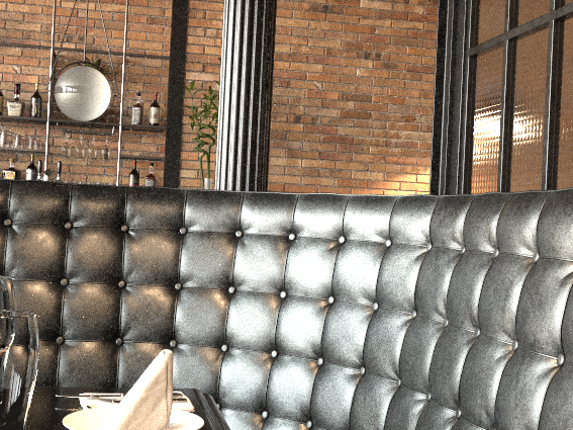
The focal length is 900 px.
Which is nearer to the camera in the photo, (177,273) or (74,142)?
(177,273)

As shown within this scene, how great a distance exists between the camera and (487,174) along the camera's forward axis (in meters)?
3.08

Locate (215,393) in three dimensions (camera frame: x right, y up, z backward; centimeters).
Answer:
(-21, -52, -265)

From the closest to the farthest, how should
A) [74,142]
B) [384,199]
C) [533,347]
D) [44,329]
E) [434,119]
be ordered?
1. [533,347]
2. [384,199]
3. [44,329]
4. [434,119]
5. [74,142]

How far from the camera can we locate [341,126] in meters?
7.52

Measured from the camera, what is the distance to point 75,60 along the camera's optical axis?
24.5 feet

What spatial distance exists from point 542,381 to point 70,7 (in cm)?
663

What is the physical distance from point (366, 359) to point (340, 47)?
5.45 m

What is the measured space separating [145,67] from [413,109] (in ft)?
7.59

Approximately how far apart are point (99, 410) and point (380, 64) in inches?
248

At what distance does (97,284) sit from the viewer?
8.94ft

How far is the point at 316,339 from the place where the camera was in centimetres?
252

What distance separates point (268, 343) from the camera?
8.59 feet

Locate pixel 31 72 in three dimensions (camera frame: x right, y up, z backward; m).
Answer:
(-2.10, 1.18, -7.41)

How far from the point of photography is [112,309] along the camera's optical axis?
271 centimetres

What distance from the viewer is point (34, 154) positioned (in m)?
7.43

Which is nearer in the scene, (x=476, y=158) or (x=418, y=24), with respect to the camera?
(x=476, y=158)

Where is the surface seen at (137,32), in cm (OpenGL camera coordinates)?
(-126, 154, -757)

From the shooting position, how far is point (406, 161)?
762cm

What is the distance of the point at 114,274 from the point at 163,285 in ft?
0.50

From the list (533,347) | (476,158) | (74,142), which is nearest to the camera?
(533,347)

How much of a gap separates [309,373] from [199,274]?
1.57 ft

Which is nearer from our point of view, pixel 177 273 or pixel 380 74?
pixel 177 273
